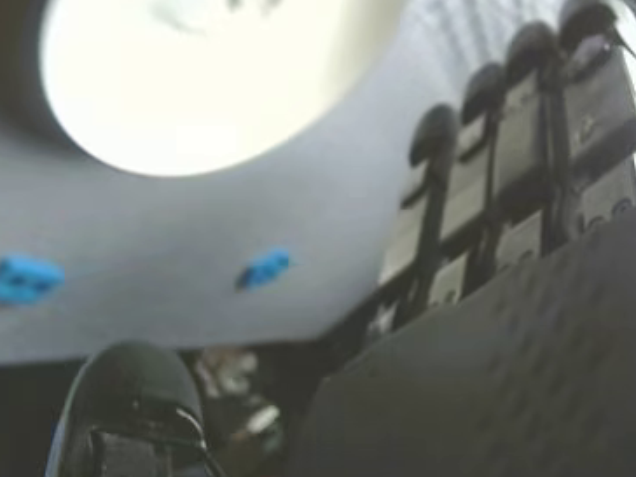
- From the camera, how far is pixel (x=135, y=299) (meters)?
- It's 0.476 m away.
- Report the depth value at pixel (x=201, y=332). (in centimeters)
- Looks like 61.4 cm.
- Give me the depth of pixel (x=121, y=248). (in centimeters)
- It's roughly 40.8 cm from the lens.
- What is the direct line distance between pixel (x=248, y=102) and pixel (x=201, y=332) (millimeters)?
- The distance is about 327 mm.
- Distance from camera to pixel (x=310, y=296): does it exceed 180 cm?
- nope
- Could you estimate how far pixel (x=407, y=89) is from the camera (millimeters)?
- Estimated at 461 mm.
